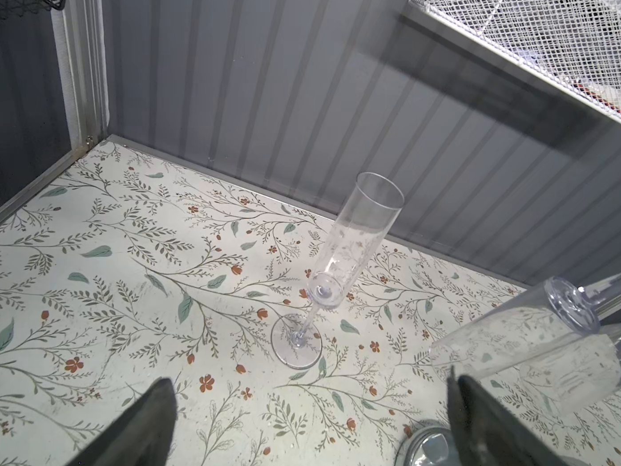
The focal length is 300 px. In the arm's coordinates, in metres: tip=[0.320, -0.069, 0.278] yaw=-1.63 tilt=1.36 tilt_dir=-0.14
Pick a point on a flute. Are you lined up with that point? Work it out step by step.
Flute: pixel (347, 251)
Where the gripper would land if lowered vertically: below the image
Gap right in the image ≈ 0.066 m
Gap up in the image ≈ 0.154 m
Image right, in the arm's axes = (cos(yaw), sin(yaw)) = (cos(-1.63), sin(-1.63)) = (-0.059, -0.998)
Image up, in the arm's axes = (-sin(yaw), cos(yaw)) = (0.998, -0.059)
Move = gap right × image right + gap up × image up = 0.066 × (-0.059, -0.998) + 0.154 × (0.998, -0.059) = (0.150, -0.075) m
Goal = tip + move = (0.320, -0.069) + (0.150, -0.075) = (0.470, -0.144) m
Length of the move = √(0.150² + (-0.075)²) = 0.168 m
Lined up (within 0.02 m)? 0.168 ≥ 0.02, so no
